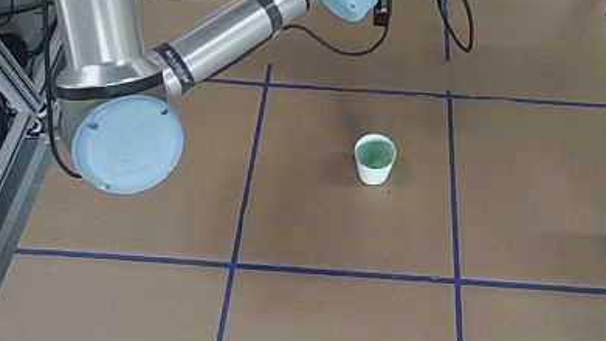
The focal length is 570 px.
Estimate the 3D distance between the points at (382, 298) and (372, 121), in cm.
36.5
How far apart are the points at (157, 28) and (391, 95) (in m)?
0.577
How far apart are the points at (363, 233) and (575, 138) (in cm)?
48.8
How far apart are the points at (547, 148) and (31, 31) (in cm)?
206.1
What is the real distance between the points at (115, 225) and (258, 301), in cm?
31.1
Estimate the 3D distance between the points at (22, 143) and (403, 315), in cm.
162.1
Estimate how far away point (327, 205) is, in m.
1.090
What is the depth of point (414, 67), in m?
1.287
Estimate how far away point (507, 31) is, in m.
1.346
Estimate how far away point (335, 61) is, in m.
1.294
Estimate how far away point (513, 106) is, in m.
1.225
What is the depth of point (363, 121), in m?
1.203
